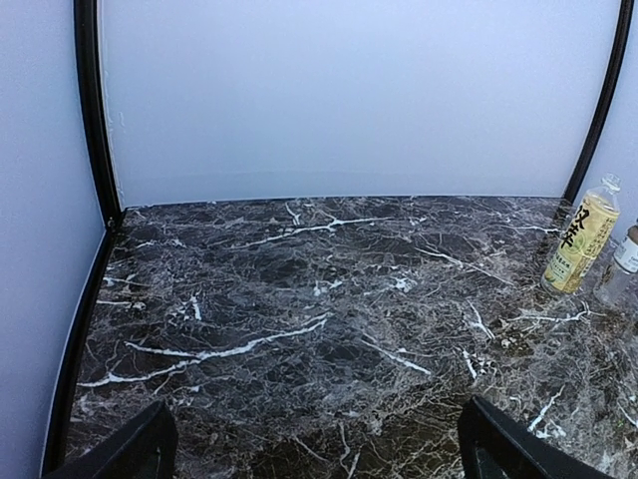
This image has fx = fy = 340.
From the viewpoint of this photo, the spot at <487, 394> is 12.2 inches away.
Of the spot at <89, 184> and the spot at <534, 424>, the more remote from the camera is the spot at <89, 184>.
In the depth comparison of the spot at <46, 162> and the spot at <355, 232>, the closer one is the spot at <46, 162>.
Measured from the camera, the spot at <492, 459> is 2.8 inches away.
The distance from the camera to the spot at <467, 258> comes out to 20.1 inches.
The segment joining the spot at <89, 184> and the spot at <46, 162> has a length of 6.1 inches.
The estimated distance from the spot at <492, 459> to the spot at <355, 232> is 18.7 inches.
